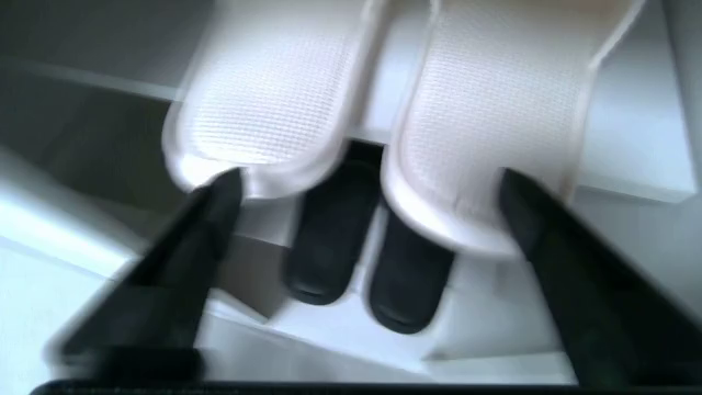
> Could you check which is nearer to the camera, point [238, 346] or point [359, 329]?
point [359, 329]
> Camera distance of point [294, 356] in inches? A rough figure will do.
26
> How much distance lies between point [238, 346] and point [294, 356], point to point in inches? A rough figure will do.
4
